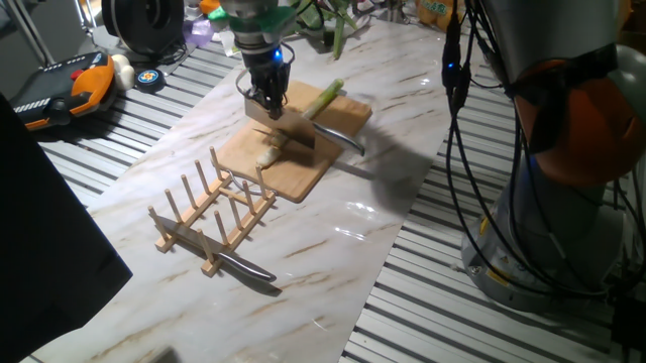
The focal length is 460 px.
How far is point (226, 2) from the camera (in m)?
0.764
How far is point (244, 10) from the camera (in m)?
0.766
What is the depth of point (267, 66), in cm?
85.8
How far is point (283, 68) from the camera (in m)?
0.943
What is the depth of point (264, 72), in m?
0.865
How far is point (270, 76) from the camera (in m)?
0.901
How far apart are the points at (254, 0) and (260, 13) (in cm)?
2.9
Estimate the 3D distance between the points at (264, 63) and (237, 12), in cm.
10.8
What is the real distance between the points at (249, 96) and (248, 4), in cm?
18.2
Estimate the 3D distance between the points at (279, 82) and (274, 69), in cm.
5.9
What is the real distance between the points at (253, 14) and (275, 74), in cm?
15.3
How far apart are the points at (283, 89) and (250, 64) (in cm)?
11.5
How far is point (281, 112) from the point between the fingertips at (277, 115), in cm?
1.1
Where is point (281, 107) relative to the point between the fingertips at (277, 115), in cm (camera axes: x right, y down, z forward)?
1.0, -1.5, -1.5
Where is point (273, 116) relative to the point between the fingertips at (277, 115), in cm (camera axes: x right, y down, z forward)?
-0.6, 0.5, -2.2
